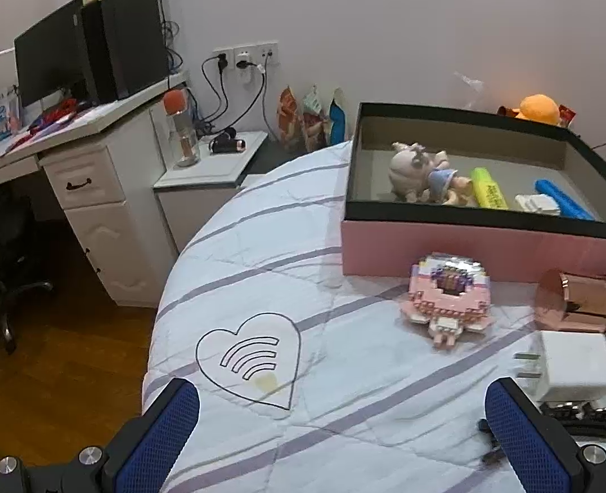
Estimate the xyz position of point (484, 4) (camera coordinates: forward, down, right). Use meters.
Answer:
(0.832, -0.835, 0.565)

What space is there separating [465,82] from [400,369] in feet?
3.46

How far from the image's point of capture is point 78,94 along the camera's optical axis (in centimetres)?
108.9

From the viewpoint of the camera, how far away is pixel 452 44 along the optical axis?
0.95 m

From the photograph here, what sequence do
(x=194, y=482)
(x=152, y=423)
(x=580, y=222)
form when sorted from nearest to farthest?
(x=152, y=423), (x=194, y=482), (x=580, y=222)

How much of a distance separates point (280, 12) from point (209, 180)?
637 mm

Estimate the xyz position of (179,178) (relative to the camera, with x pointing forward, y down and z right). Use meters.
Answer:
(1.066, -0.225, -0.401)

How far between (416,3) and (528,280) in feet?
3.58

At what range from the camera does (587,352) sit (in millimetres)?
145

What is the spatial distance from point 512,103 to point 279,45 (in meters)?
0.85

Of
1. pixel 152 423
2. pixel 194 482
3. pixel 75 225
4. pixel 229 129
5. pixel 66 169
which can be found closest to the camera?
pixel 152 423

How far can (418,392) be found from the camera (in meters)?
0.17

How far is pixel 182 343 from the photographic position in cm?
20.6

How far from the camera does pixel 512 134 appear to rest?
1.194 feet

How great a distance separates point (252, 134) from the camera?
1.27 m

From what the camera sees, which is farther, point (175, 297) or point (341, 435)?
point (175, 297)

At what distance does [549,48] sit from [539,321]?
1231 mm

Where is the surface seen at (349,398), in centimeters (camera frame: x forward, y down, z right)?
(16.7, 7.9, 2.3)

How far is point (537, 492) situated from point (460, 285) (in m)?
0.15

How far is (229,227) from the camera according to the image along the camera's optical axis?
11.83 inches

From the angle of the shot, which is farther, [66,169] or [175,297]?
[66,169]

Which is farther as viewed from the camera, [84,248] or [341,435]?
[84,248]

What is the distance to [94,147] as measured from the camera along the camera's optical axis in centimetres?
80.9
